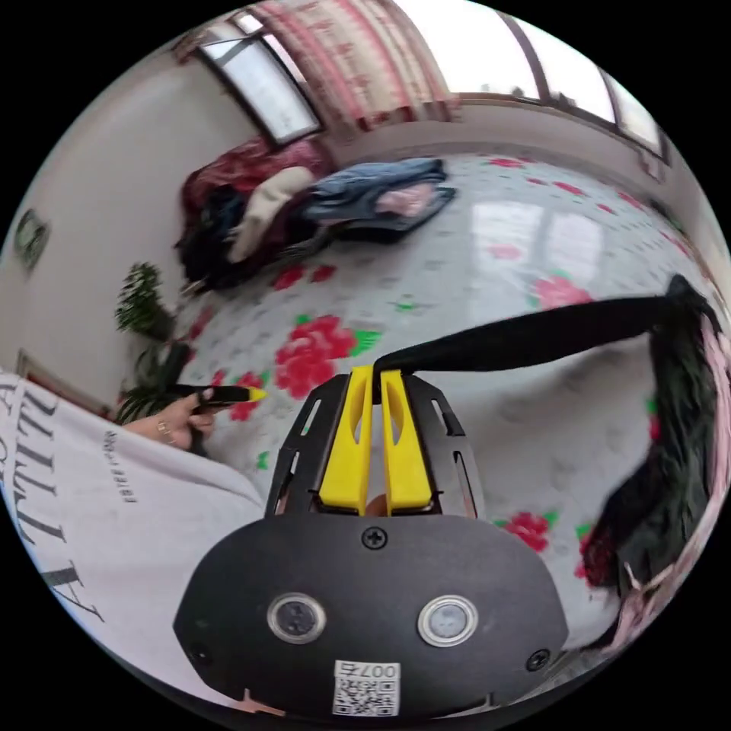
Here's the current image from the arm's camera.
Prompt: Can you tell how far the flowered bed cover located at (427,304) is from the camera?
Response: Around 37.3 cm.

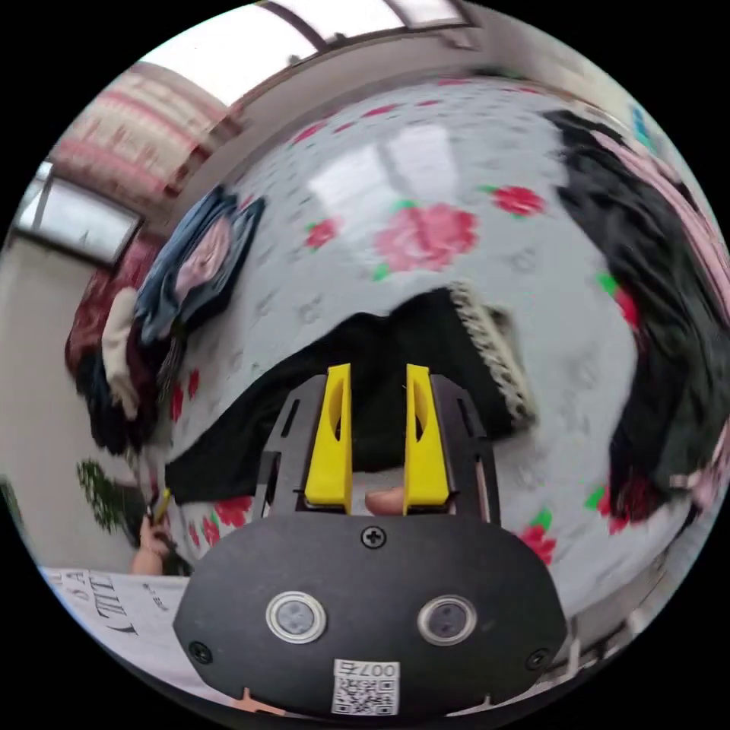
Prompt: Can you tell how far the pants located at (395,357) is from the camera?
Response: Around 21.6 cm.

